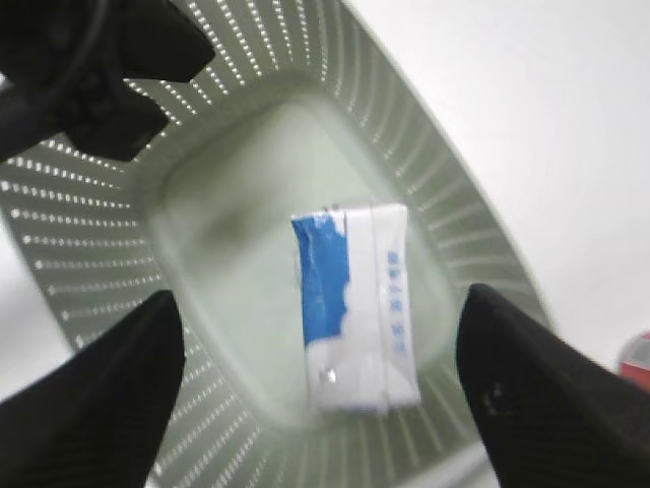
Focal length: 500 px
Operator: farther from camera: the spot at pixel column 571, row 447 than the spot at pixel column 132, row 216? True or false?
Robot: false
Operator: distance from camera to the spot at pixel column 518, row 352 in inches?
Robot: Depth: 3.5 inches.
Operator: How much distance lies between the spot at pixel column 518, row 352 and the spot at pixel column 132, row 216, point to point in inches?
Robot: Roughly 11.5 inches.
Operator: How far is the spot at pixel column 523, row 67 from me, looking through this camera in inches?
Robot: About 13.0 inches.
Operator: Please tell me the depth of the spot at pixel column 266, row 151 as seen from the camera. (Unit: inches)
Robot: That's 13.5 inches.
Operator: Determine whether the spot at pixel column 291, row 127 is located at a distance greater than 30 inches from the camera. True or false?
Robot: false
